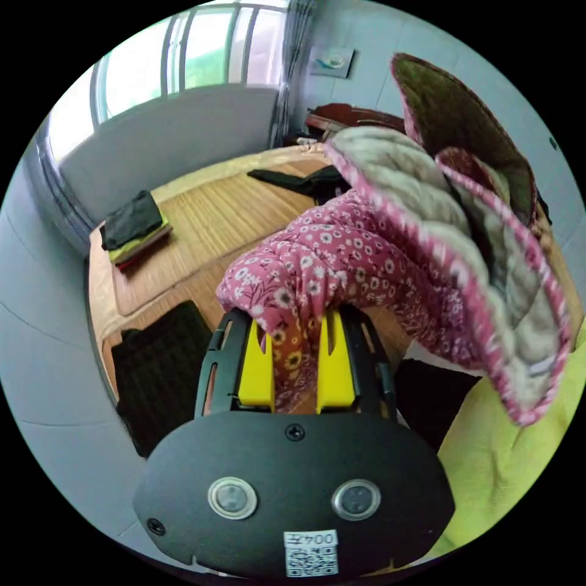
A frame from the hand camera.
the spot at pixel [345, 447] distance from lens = 4.1 centimeters
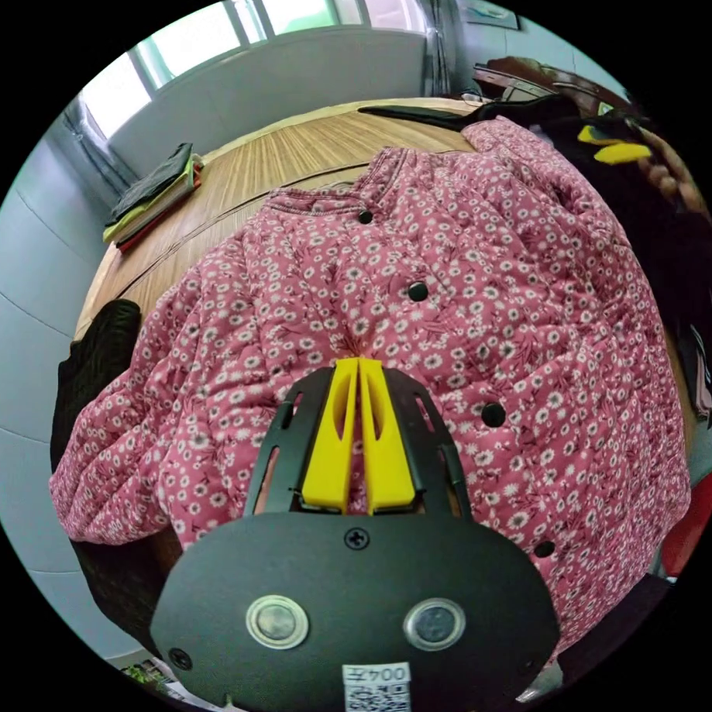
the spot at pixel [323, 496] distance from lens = 5.8 centimeters
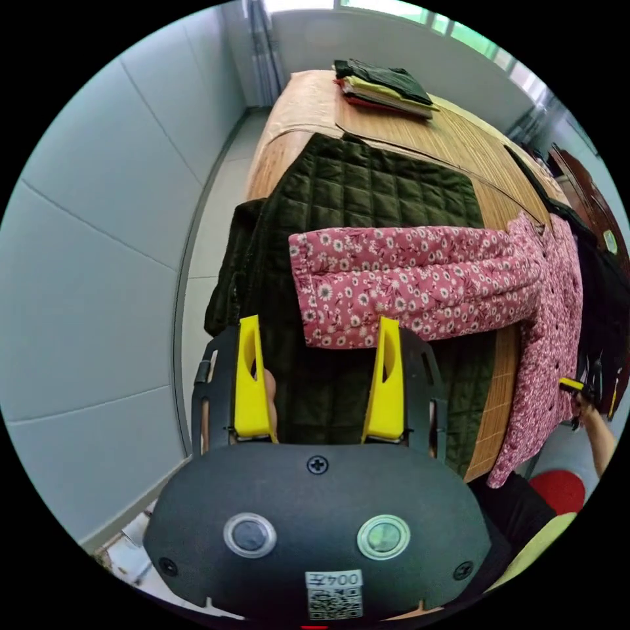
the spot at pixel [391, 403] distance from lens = 7.0 centimeters
